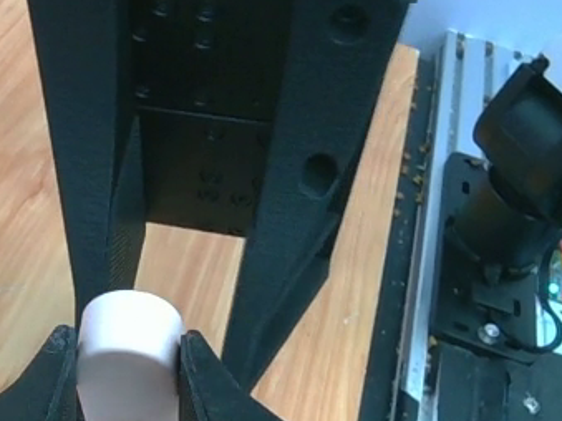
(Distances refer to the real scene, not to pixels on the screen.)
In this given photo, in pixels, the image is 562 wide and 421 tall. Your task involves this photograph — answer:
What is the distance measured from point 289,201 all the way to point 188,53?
0.043m

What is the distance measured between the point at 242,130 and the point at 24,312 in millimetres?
284

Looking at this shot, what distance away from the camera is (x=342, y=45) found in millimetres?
151

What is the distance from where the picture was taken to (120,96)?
162 millimetres

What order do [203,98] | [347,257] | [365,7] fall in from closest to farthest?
[365,7]
[203,98]
[347,257]

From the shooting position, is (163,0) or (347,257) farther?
(347,257)

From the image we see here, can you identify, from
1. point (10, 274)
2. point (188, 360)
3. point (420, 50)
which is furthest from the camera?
point (420, 50)

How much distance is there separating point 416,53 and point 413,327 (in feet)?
1.142

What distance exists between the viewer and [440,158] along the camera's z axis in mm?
643

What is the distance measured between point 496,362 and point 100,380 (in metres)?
0.410

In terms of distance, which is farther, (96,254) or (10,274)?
(10,274)

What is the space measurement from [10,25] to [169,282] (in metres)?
0.305

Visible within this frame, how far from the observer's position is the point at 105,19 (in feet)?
0.491

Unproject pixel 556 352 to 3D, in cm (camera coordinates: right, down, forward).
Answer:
(18.1, 9.7, 52.3)

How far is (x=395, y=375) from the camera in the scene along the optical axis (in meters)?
0.477

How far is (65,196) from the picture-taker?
0.542ft

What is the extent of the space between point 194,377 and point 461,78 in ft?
2.229

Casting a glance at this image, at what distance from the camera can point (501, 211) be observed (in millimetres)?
523

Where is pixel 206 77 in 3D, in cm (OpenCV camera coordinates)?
(-1.9, -3.2, 17.6)

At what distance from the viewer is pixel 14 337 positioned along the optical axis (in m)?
0.403

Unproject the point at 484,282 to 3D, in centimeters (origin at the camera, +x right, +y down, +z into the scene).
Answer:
(14.0, 5.2, 54.2)

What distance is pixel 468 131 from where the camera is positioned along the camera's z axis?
685 millimetres

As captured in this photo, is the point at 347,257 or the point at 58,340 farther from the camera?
the point at 347,257
